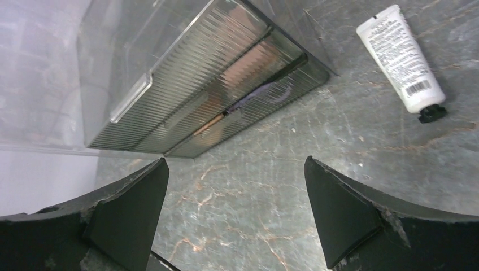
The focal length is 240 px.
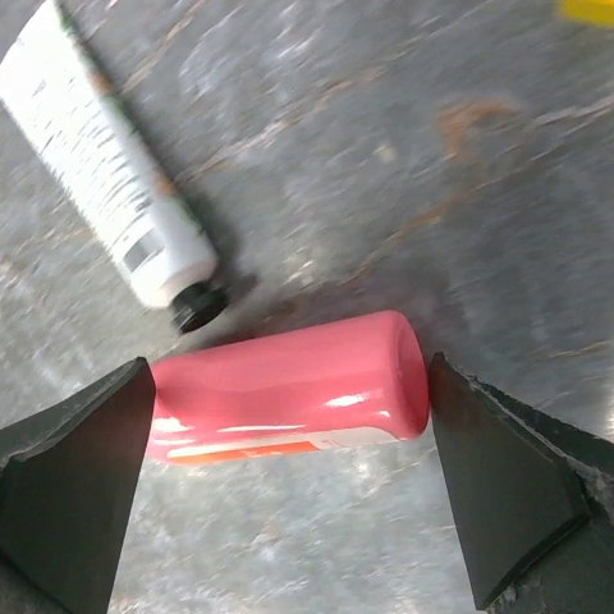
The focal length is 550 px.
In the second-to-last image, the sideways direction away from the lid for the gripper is left.
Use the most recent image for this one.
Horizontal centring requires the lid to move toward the right.
